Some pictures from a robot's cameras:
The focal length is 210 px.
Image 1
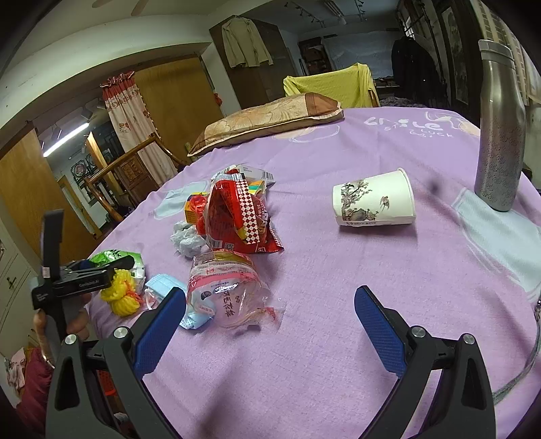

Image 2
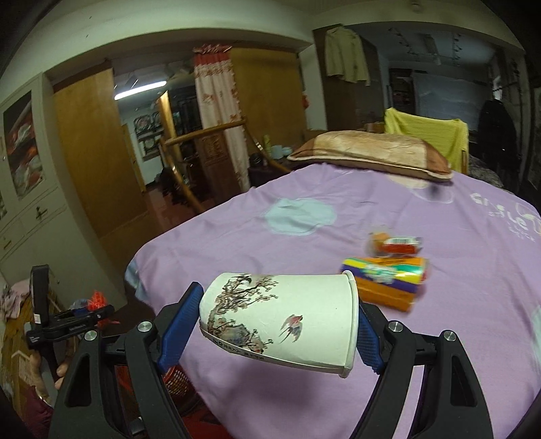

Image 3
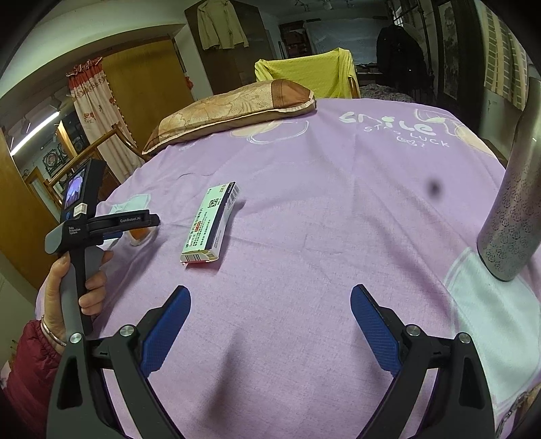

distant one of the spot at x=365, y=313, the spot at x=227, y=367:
spot at x=227, y=367
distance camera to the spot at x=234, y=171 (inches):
13.6
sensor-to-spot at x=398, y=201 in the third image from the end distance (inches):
6.6
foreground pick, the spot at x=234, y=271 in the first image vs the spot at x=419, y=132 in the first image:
spot at x=234, y=271 in the first image
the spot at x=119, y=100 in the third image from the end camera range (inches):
48.6
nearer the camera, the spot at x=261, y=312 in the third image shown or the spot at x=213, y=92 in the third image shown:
spot at x=261, y=312 in the third image shown
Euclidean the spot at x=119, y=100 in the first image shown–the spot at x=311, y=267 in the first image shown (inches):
85.2
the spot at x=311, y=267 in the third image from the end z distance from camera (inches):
7.5
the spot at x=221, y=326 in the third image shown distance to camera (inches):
6.2
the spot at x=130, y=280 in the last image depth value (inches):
8.7
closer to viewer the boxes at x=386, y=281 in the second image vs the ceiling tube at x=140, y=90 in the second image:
boxes
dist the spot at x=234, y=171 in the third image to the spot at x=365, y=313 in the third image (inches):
12.2
